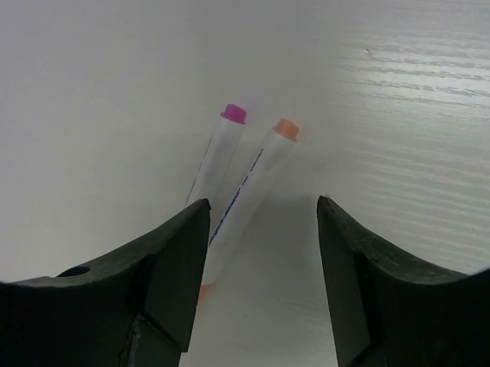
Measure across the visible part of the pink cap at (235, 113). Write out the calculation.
True size ≈ 1.0 cm
Edge pixels: (225, 110), (245, 116)
Size in the image = √((245 − 225)² + (116 − 110)²) = 21 px
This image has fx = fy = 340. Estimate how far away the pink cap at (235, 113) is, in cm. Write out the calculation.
Depth = focal length × true size / size in the image = 340 × 1.0 / 21 = 16.2 cm
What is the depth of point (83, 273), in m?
0.071
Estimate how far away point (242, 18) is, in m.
0.162
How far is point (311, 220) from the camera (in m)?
0.163
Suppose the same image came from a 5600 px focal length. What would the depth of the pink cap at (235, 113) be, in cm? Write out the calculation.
Depth = focal length × true size / size in the image = 5600 × 1.0 / 21 = 266.7 cm
